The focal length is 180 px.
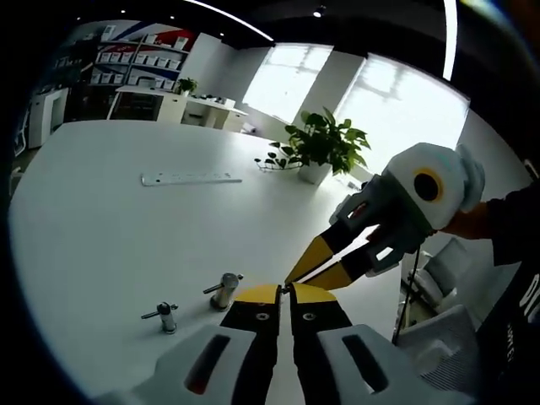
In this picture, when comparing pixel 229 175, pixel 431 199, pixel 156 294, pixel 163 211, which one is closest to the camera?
pixel 431 199

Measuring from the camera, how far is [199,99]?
2.574 m

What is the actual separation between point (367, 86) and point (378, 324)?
296.2 centimetres

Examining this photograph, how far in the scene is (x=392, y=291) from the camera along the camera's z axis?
15.47 inches

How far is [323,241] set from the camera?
0.140 m

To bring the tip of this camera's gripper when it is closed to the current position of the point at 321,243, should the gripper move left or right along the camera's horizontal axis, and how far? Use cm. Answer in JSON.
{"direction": "right", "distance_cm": 2.8}

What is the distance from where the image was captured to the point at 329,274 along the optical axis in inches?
5.21

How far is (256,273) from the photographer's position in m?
0.278

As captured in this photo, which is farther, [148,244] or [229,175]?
[229,175]

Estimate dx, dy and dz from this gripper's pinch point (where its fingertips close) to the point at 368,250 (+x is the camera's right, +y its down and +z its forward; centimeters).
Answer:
(6.9, -2.1, 2.1)

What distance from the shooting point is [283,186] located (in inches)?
25.73

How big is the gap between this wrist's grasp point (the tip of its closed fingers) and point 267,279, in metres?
0.178

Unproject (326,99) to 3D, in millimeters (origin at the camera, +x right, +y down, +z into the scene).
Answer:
(702, -1676, 2419)

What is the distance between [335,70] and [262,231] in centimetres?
309.0

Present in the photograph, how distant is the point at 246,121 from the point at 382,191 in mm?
4132

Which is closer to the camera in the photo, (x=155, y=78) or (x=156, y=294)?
(x=156, y=294)

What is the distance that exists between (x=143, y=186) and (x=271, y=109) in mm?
3566

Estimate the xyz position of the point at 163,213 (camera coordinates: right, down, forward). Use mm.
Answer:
(-221, 15, 278)

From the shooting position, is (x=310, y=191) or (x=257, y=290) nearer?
(x=257, y=290)

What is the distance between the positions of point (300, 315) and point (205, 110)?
172.69 inches

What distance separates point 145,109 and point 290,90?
3063 millimetres

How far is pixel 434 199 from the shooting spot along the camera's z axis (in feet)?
0.315

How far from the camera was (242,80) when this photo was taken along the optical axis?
12.301ft

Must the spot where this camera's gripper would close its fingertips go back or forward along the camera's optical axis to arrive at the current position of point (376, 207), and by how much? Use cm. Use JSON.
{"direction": "forward", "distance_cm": 2.9}

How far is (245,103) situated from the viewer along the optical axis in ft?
12.214

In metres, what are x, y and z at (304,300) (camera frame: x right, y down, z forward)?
(0.011, 0.050, 0.085)

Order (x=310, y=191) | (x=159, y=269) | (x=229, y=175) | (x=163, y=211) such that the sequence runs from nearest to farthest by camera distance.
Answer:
(x=159, y=269) → (x=163, y=211) → (x=229, y=175) → (x=310, y=191)
